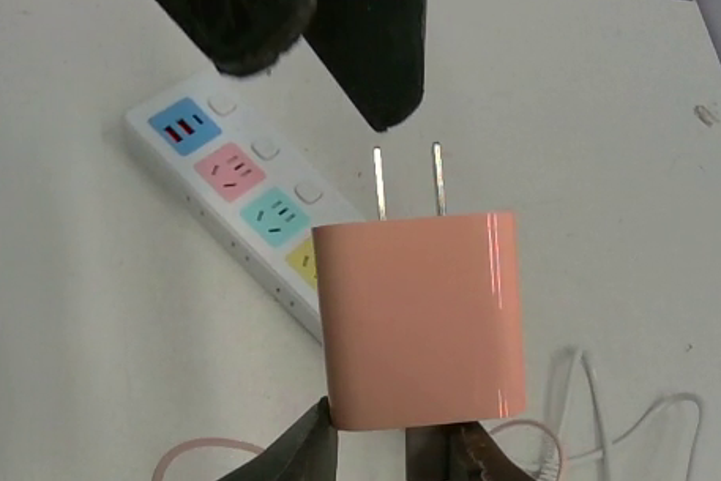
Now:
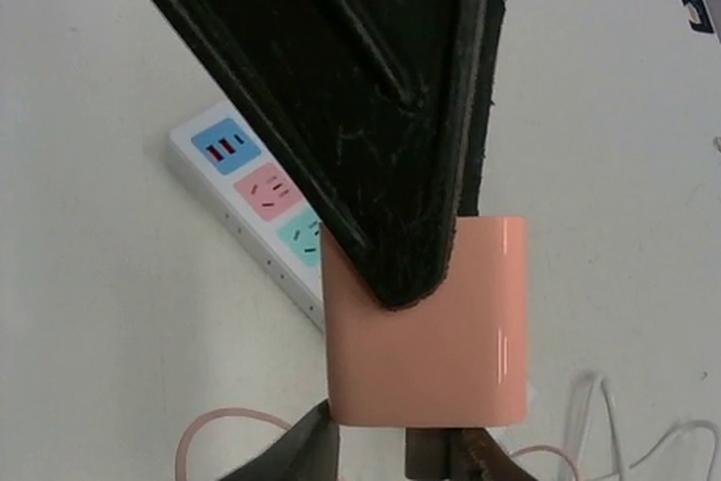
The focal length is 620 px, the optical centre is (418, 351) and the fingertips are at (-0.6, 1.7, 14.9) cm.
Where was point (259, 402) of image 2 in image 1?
[236, 406]
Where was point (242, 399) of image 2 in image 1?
[217, 402]
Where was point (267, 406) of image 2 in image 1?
[244, 415]
